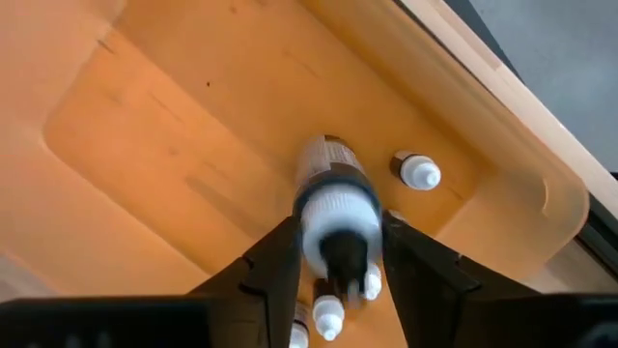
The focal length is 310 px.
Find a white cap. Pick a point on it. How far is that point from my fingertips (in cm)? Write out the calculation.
Where the fingertips would meet: pixel (344, 227), depth ≈ 10.9 cm
White cap: pixel (329, 313), depth ≈ 17.2 cm
Ahead = object depth - fingertip depth = 17.2 - 10.9 = 6.3 cm
Right of the fingertips ≈ -0.2 cm
Down from the fingertips ≈ 5.9 cm
Distance = √(ahead² + right² + down²) = √(6.3² + (-0.2)² + 5.9²) = 8.6 cm
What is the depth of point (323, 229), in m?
0.10
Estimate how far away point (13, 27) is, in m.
0.18
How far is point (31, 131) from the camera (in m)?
0.19
